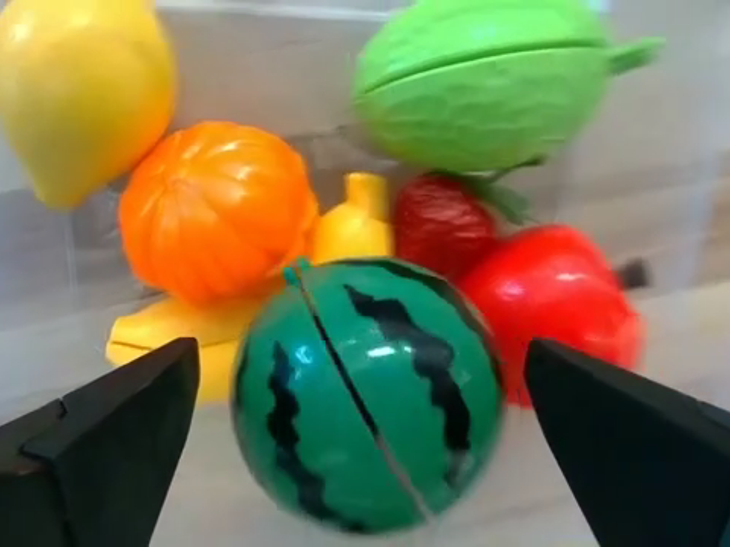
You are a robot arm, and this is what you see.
1. Which has fewer pixel columns between it and the image's right edge: the striped watermelon or the green fruit seen at (x=485, y=76)?
the green fruit
2. If you rotated this photo by 180 degrees, would the striped watermelon be the lower of the two, compared with the green fruit seen at (x=485, y=76)?
no
3. Shifting the lemon which way, left or right in the camera view, would widen the horizontal gap between it and the striped watermelon?
left
4. If this image is rotated 90 degrees counterclockwise, would the lemon end up below or above the gripper?
below
5. A graduated filter darkens the photo progressively toward its top edge. Which of the lemon or the striped watermelon gets darkened more?
the lemon
